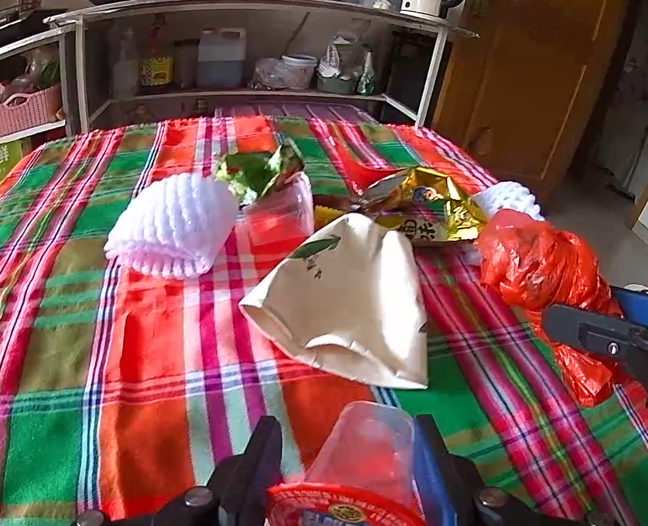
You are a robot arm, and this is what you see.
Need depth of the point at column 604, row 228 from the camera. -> 1827 millimetres
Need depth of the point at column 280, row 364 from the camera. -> 168 millimetres
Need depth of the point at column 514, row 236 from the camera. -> 162 millimetres
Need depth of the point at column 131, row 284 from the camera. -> 195 millimetres
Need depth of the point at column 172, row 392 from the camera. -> 148 millimetres
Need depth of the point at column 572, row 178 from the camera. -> 2499 millimetres
